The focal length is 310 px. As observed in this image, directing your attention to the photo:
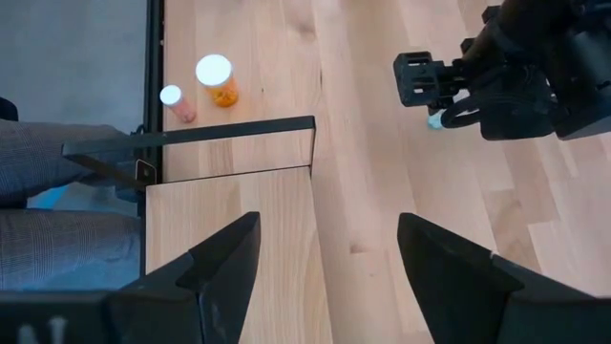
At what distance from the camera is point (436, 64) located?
12.21 inches

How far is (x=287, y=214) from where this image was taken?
364 millimetres

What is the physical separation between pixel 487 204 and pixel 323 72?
0.294 m

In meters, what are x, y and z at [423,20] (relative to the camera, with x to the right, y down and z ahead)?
(0.185, -0.239, 0.488)

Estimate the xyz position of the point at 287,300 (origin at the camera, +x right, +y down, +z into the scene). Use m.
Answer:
(-0.020, 0.141, 0.340)

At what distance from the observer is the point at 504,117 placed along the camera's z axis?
0.886 feet

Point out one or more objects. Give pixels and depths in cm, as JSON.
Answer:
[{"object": "shelf", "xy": [277, 229], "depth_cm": 35.9}]

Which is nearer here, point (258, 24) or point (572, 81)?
point (572, 81)

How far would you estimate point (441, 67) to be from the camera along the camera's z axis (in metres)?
0.309

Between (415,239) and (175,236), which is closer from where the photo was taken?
(415,239)

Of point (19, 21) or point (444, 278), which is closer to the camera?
point (444, 278)

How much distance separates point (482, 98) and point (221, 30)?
0.392 metres

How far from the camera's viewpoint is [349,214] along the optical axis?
0.410m

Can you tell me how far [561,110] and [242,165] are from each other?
1.124 feet

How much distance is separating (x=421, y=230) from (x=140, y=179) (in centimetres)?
36.5

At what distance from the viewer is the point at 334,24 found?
19.18 inches

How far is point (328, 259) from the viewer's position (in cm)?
39.5

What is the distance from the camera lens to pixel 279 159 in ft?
1.412
